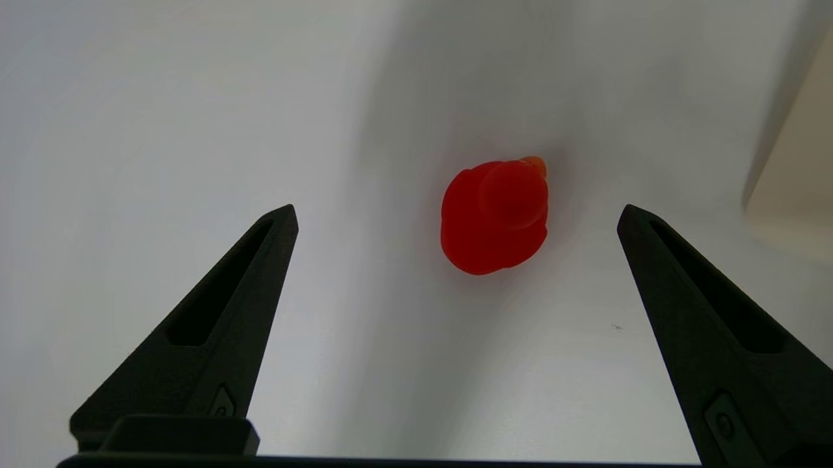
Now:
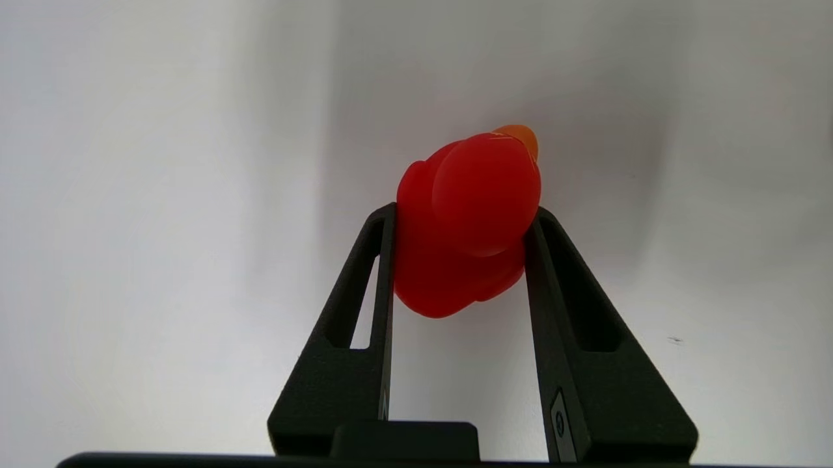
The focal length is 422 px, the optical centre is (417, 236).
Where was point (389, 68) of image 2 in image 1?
[422, 96]
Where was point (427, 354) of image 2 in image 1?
[408, 322]
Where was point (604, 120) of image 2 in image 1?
[577, 167]
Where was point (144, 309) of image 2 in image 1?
[187, 243]
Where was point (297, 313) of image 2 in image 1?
[310, 270]
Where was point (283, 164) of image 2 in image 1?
[325, 151]
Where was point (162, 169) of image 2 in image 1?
[228, 137]
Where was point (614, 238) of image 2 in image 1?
[570, 258]
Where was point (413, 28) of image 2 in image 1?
[446, 71]
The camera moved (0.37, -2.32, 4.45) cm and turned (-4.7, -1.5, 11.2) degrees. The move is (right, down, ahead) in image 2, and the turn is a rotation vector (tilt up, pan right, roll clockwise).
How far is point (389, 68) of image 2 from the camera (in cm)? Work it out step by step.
Same point in image 1: (422, 96)
Lens distortion: small
Without the rotation = (422, 96) rotated by (4.7, 1.5, -11.2) degrees = (402, 57)
Shift in x = 402 - 389 = 13 px
Pixels from centre = 402 - 417 = -15 px
Depth = (focal length * move right - pixels from centre * move ahead) / shift = (422 * 0.37 - (-15) * 4.45) / 13 = (156.14 - (-66.75)) / 13 = 222.89 / 13 = 17.1 cm
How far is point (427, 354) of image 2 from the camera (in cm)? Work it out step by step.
Same point in image 1: (408, 322)
Lens distortion: small
Without the rotation = (408, 322) rotated by (4.7, 1.5, -11.2) degrees = (432, 286)
Shift in y = 286 - 354 = -68 px
Pixels from centre = 286 - 236 = 50 px
Depth = (focal length * move down - pixels from centre * move ahead) / shift = (422 * (-2.32) - 50 * 4.45) / (-68) = (-979.04 - 222.5) / (-68) = -1201.54 / (-68) = 17.7 cm
